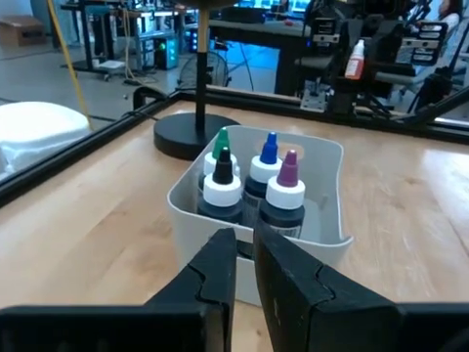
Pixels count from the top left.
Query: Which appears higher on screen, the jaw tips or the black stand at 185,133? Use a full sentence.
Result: The black stand at 185,133 is higher in the image.
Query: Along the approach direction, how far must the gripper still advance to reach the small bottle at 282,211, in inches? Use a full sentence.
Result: Counting only the direction the gripper points, the small bottle at 282,211 is ahead of the jaw tips by 5 in.
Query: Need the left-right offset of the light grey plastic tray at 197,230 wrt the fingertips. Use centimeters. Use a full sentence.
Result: To be in line with the light grey plastic tray at 197,230, the fingertips should slide 2 cm to the left.
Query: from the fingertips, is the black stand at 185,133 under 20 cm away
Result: no
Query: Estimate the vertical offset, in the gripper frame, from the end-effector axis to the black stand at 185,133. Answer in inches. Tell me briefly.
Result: It's 2 in down in the gripper's frame.
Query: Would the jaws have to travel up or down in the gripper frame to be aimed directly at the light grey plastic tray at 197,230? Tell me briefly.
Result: Move down.
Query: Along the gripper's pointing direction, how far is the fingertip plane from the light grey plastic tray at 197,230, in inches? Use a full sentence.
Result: Counting only the direction the gripper points, the light grey plastic tray at 197,230 is ahead of the jaw tips by 4 in.
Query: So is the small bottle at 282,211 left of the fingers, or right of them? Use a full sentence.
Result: Relative to my fingers, the small bottle at 282,211 is on my right.
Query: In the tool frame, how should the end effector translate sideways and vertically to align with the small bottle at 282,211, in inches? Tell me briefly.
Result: Shift 2 in to the right and 2 in down.
